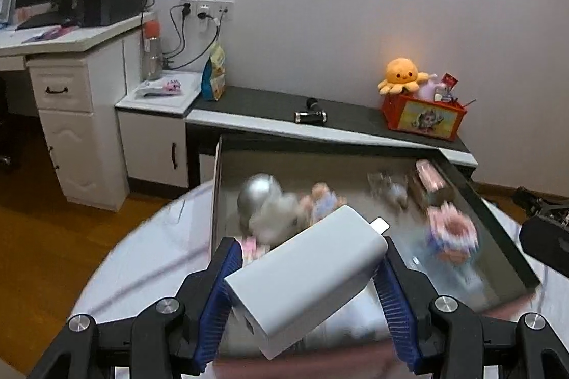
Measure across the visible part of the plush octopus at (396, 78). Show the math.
True size ≈ 15.1 cm
Edge pixels: (385, 69), (415, 92)
Size in the image = √((415 − 385)² + (92 − 69)²) = 38 px
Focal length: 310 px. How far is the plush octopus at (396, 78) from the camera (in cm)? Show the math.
Distance = focal length × true size / size in the image = 310 × 15.1 / 38 = 123.2 cm
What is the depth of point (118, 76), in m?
1.018
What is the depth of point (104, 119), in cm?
98.1
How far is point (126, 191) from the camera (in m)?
1.233
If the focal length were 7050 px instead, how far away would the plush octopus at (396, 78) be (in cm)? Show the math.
Distance = focal length × true size / size in the image = 7050 × 15.1 / 38 = 2801.4 cm
